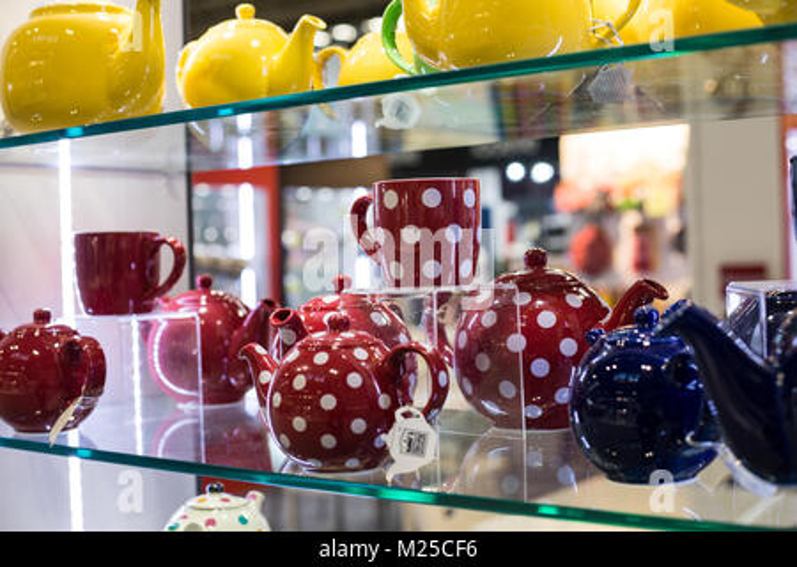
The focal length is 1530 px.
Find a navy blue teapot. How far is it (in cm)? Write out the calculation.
Pixel: (642, 406)
Edges: (617, 330), (666, 481)
Apparent span = √((666 − 617)² + (481 − 330)²) = 159 px
Real span ≈ 12.1 cm
Distance from the camera = focal length × real span ÷ apparent span = 1530 × 12.1 ÷ 159 = 116.4 cm
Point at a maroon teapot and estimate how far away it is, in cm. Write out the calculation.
Pixel: (533, 342)
Edges: (468, 399), (650, 280)
Apparent span = √((650 − 468)² + (399 − 280)²) = 217 px
Real span ≈ 19.1 cm
Distance from the camera = focal length × real span ÷ apparent span = 1530 × 19.1 ÷ 217 = 134.7 cm
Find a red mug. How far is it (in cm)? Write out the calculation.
Pixel: (422, 231)
Edges: (351, 224), (480, 236)
Apparent span = √((480 − 351)² + (236 − 224)²) = 130 px
Real span ≈ 11.6 cm
Distance from the camera = focal length × real span ÷ apparent span = 1530 × 11.6 ÷ 130 = 136.5 cm
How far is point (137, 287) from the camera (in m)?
1.57
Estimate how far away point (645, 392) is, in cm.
116.0
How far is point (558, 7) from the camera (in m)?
1.21
